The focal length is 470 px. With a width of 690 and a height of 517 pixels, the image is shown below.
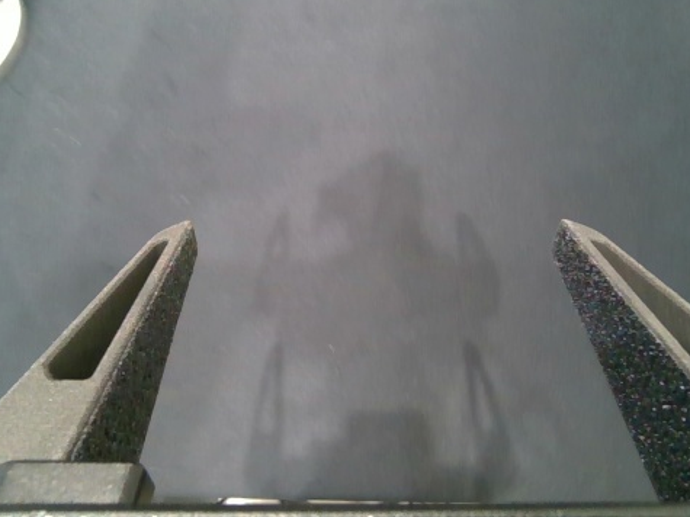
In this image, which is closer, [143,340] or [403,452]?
[143,340]

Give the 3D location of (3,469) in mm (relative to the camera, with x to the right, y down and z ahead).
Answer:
(-46, 28, 61)

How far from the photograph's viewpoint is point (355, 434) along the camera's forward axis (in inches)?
9.36

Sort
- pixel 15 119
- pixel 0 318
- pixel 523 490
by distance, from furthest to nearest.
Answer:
pixel 15 119, pixel 0 318, pixel 523 490

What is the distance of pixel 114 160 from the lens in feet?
0.936

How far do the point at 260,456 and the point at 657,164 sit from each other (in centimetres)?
27.4

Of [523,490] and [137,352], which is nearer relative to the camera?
[137,352]

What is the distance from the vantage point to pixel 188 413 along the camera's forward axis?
24.2cm

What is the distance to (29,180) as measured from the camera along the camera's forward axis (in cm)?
28.3

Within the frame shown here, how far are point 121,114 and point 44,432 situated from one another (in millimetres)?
274

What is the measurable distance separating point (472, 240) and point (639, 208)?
9.7 cm

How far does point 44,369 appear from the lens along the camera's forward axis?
7.7 centimetres

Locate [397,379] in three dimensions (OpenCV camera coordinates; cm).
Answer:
(2.7, 6.3, 24.5)

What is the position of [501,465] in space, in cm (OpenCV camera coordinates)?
(7.7, 10.1, 23.2)

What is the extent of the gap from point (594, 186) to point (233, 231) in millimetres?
209

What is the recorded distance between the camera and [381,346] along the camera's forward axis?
9.85 inches

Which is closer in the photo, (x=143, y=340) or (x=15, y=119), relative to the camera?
(x=143, y=340)

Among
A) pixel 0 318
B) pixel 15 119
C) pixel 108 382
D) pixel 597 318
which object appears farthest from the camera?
pixel 15 119

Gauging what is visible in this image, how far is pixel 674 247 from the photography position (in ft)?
0.860

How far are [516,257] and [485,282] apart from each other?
2.3 centimetres

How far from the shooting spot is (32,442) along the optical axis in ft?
0.216

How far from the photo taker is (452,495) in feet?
0.751
